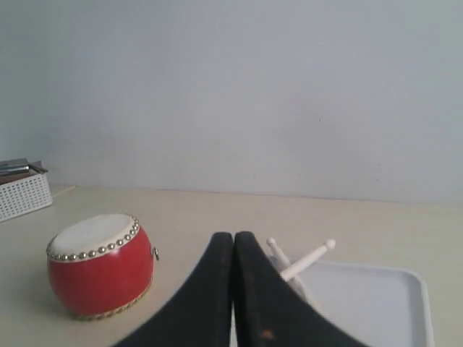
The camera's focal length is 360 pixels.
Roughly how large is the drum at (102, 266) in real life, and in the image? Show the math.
True size ≈ 13.7 cm
Edge pixels: (76, 223), (127, 307)
Size in pixels = √((127 - 76)² + (307 - 223)²) = 98 px
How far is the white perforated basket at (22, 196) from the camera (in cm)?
93.2
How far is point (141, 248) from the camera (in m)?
0.487
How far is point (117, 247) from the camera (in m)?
0.454
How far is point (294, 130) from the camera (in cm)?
68.3
